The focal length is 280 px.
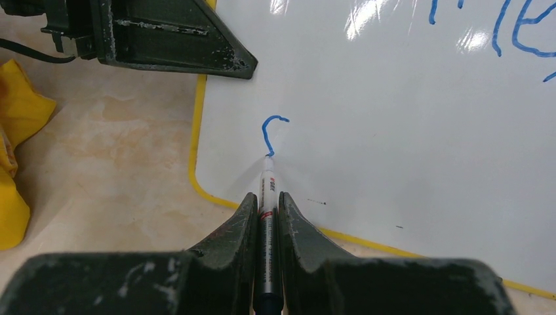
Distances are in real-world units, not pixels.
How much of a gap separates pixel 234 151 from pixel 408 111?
0.124 meters

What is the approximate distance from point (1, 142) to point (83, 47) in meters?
0.129

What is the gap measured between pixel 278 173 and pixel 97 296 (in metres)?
0.190

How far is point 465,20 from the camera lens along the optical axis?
0.506 feet

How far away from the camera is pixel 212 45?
16.6 centimetres

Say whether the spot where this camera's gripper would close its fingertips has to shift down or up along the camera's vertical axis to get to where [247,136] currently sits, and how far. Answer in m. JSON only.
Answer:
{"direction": "up", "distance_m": 0.037}

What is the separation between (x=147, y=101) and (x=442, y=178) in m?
0.272

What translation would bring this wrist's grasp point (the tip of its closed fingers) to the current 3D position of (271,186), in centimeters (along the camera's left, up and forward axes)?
(0.0, 0.5, 0.8)

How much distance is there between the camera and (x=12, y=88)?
210 mm

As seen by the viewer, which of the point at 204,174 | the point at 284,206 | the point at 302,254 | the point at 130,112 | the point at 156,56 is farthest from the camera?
the point at 130,112

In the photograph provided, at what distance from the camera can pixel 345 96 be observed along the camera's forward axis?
0.605 ft

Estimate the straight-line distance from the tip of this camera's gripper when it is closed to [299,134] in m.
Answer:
0.068

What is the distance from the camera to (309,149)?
20.7cm

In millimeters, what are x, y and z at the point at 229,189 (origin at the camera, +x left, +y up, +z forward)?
(40, -25, 233)

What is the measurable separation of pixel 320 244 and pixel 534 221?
0.719ft

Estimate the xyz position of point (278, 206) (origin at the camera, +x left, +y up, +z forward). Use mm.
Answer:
(0, -23, 139)

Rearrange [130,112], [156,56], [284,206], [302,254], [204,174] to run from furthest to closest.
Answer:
[130,112] → [204,174] → [156,56] → [284,206] → [302,254]

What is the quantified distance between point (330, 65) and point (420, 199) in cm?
12.1

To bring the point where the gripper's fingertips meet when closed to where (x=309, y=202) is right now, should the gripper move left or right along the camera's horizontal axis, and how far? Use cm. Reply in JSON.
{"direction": "right", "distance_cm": 2.9}

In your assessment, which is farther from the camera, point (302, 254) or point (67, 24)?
point (67, 24)

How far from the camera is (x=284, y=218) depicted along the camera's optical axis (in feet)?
0.350

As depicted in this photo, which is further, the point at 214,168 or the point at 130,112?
the point at 130,112

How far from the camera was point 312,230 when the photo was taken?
95 mm

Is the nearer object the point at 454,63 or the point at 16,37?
the point at 454,63

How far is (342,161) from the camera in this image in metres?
0.207

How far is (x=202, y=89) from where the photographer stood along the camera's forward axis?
7.69 inches

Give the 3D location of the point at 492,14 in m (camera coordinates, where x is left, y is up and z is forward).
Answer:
(-0.116, 0.079, 0.151)
